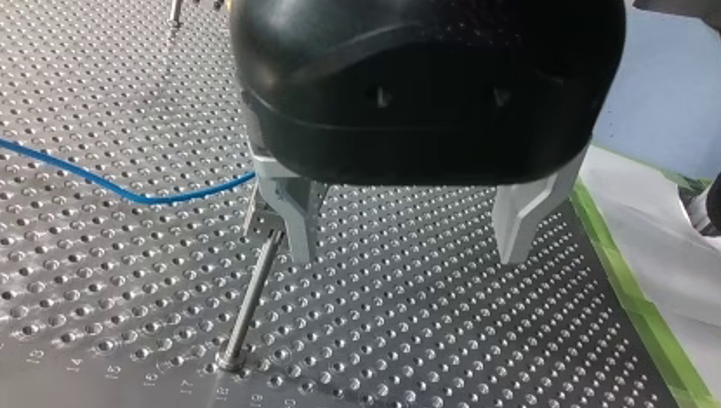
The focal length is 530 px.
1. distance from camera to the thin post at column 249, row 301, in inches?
11.6
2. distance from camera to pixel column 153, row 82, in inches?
21.9
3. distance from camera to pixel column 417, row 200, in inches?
22.0
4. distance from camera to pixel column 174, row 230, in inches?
15.6
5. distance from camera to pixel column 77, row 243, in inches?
14.0
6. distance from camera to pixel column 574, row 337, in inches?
18.2
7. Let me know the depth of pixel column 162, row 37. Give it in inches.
25.4
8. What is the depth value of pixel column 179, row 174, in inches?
17.8
